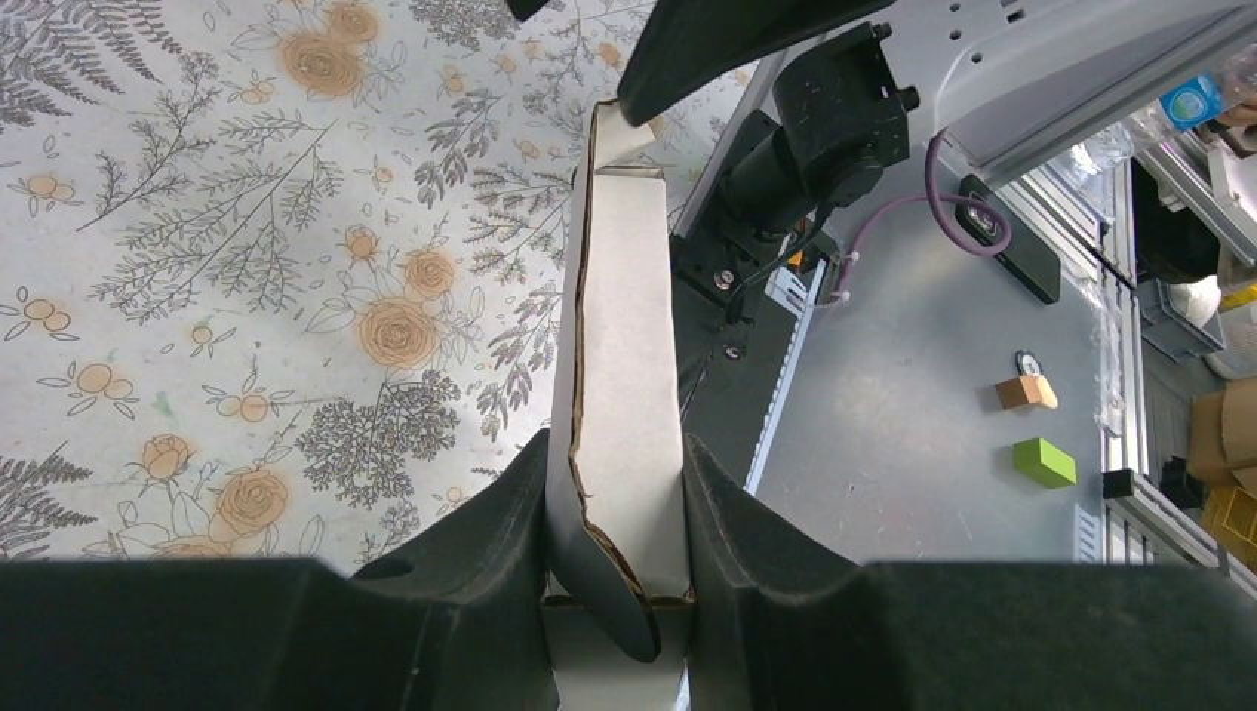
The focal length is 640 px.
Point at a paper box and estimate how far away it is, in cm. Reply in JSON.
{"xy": [612, 474], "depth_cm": 11.5}
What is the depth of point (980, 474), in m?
0.541
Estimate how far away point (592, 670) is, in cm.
11.2
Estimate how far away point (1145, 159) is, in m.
1.042
